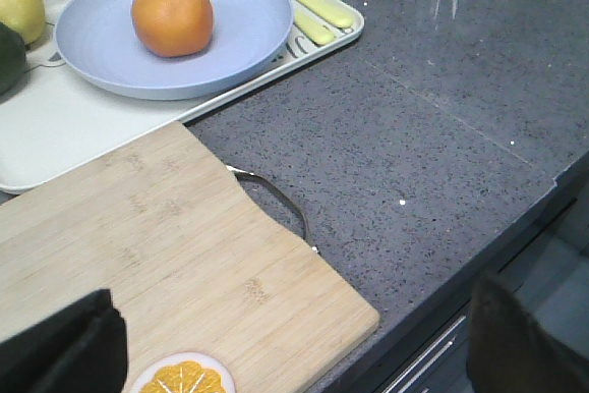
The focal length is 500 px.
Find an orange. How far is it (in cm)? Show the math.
Position in the image: (174, 27)
Endpoints: (134, 28), (212, 28)
Apparent size = 212 - 134 = 78 px
True size ≈ 6.9 cm
Distance from the camera = focal length · true size / apparent size = 500 · 6.9 / 78 = 44.2 cm
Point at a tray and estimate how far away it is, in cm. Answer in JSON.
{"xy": [55, 122], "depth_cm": 43.4}
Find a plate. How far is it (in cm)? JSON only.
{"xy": [98, 41], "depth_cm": 51.2}
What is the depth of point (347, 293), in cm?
31.1
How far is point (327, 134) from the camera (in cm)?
42.5
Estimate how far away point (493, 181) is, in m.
0.390
